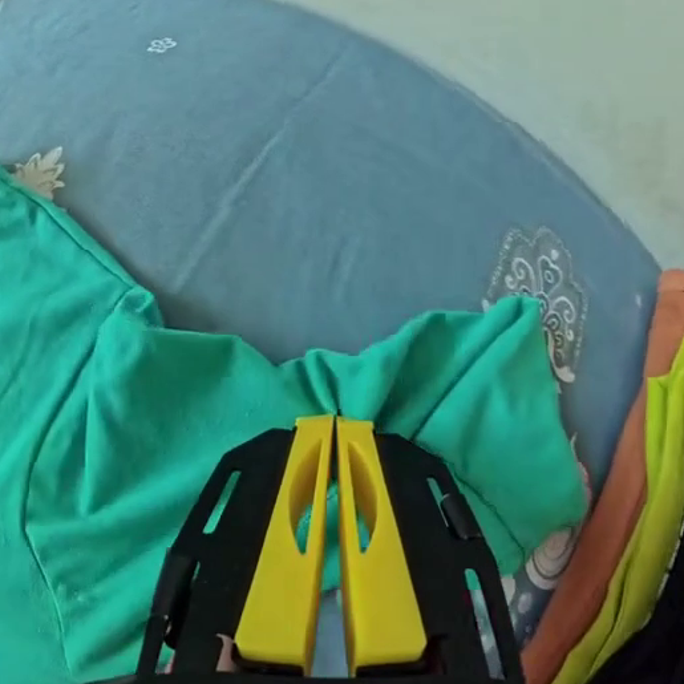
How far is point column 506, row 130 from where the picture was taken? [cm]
49.4 cm
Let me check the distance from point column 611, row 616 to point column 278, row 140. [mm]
605 mm
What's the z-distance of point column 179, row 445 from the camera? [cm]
28.2 cm
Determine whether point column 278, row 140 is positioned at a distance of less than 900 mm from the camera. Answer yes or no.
yes
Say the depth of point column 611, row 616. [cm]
23.9 cm
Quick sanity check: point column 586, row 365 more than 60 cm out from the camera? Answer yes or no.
no
